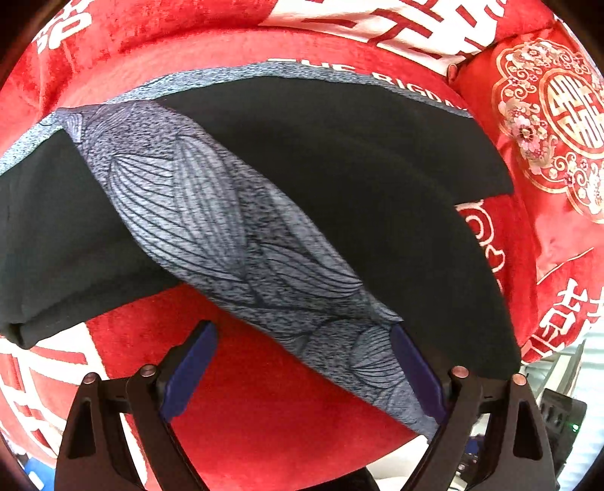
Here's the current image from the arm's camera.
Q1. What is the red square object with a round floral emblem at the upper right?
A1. A cushion

Q2. nearer the camera? pixel (358, 81) or the red bedspread located at (264, 397)
A2. the red bedspread located at (264, 397)

Q3. how far away is the grey leaf-patterned waistband located at (227, 234) from the camera in this shot
A3. 89 mm

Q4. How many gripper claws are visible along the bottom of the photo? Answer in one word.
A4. Two

Q5. From the camera's viewpoint, is pixel (407, 113) closer in than pixel (226, 334)? True or false?
A5. false

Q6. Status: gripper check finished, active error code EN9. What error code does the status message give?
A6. EN9

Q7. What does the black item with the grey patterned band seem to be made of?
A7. Fabric

